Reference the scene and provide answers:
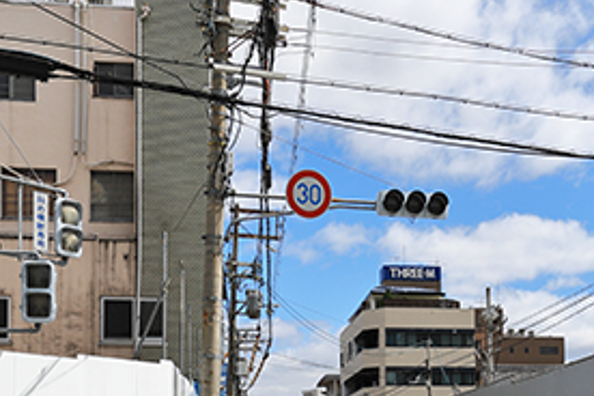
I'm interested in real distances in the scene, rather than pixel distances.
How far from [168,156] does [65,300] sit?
5439mm

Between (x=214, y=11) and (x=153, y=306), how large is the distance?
14129mm

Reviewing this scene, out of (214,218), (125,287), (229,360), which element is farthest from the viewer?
(229,360)

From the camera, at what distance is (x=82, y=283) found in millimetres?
30277

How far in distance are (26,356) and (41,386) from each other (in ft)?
1.62

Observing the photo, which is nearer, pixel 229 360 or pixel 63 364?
pixel 63 364

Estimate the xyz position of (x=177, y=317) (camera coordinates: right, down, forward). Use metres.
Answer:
(-3.85, 3.87, 32.98)

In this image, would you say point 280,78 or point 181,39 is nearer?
point 280,78

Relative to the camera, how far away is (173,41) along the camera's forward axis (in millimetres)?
32296

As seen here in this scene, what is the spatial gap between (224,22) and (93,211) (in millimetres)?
14100

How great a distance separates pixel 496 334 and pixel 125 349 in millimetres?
45959

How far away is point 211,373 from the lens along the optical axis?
18.8 m

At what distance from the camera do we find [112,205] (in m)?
31.8

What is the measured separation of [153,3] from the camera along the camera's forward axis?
3248 cm

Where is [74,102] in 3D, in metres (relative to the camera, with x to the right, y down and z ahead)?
(-6.75, -2.88, 31.81)

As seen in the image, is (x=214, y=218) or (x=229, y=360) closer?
(x=214, y=218)

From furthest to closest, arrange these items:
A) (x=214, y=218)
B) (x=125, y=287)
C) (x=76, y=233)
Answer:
(x=125, y=287)
(x=214, y=218)
(x=76, y=233)

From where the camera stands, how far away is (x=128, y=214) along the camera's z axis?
3173cm

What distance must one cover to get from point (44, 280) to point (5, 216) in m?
19.0

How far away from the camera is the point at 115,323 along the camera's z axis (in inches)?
1194

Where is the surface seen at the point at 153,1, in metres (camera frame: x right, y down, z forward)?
(-4.41, -6.07, 32.52)

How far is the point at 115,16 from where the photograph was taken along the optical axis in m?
32.4

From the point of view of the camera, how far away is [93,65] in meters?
32.4
